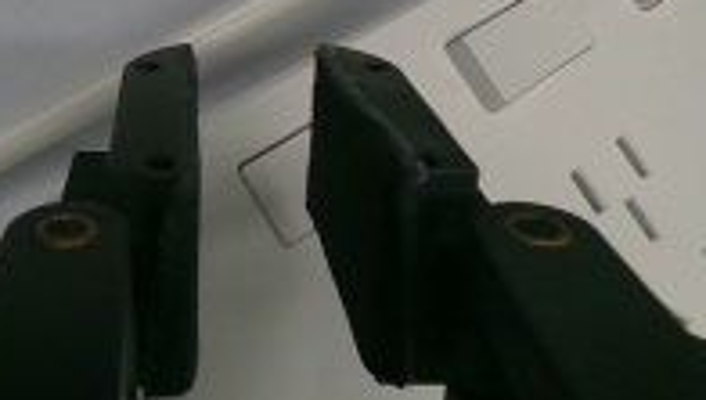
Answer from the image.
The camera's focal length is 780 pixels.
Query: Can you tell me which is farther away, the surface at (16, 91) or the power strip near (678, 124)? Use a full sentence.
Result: Of the surface at (16, 91) and the power strip near (678, 124), the more distant from the viewpoint is the power strip near (678, 124).
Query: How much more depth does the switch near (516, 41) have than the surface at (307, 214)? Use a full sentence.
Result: Along the optical axis, the switch near (516, 41) is offset behind the surface at (307, 214) by 0.02 meters.
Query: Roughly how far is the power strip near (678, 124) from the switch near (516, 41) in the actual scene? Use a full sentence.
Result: The distance separating the power strip near (678, 124) and the switch near (516, 41) is roughly 0.03 meters.
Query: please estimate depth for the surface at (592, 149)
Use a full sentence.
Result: Seen from the camera, the surface at (592, 149) lies at a depth of 0.14 meters.
